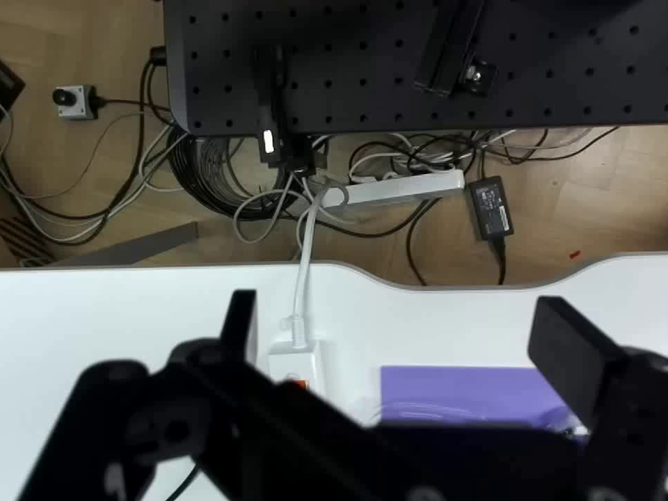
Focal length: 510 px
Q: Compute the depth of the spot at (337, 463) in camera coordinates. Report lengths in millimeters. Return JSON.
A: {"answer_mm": 77}
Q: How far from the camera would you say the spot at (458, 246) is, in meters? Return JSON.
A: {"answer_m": 1.228}
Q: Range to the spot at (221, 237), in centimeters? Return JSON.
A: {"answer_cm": 129.0}
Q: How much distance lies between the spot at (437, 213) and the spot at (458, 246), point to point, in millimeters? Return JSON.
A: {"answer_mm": 93}
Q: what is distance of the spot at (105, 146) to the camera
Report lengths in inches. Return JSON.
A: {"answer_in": 50.8}
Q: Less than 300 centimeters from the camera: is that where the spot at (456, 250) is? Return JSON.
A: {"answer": true}
